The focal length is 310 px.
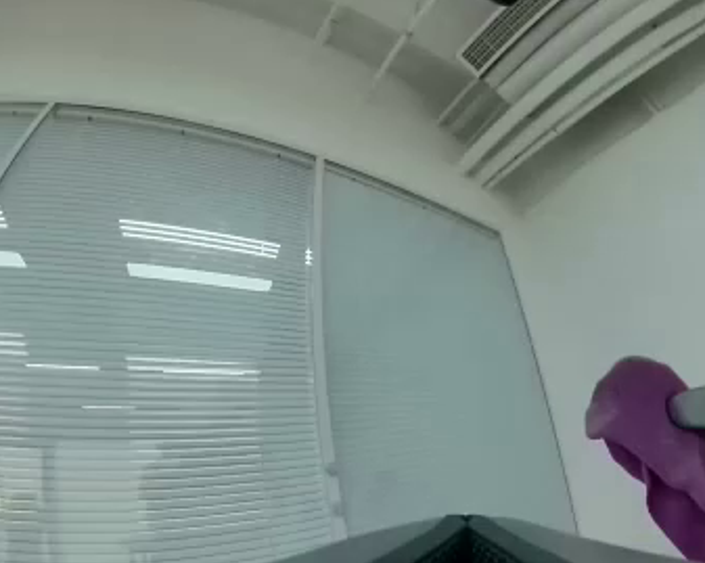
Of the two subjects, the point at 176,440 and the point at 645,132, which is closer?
the point at 176,440

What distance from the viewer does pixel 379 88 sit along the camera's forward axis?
164.4 cm

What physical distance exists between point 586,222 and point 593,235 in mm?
75

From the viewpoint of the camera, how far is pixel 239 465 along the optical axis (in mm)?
711

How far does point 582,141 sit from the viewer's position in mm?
1263

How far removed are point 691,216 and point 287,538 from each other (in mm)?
1651

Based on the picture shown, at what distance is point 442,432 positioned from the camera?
2.936ft

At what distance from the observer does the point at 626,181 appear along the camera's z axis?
1017 mm

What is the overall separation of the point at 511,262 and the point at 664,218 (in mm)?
699

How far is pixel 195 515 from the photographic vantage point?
0.625m

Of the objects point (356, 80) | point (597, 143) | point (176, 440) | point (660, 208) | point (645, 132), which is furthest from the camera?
point (356, 80)

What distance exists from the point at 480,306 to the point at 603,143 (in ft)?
3.266

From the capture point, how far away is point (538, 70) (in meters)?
1.168

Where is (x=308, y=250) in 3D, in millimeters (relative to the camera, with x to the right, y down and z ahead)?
(-139, -100, 1067)

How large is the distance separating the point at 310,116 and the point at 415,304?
2.936ft

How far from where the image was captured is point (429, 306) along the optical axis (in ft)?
3.664

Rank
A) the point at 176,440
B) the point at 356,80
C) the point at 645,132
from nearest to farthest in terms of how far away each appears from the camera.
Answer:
the point at 176,440 → the point at 645,132 → the point at 356,80

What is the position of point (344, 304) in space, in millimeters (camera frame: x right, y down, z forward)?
(-27, 70, 1010)

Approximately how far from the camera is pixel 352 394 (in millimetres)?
880

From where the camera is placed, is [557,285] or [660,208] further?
[557,285]

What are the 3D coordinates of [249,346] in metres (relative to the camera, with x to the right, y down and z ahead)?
(-0.278, 0.163, 0.868)

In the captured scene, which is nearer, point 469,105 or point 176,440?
point 176,440

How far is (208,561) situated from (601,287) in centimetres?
158.2
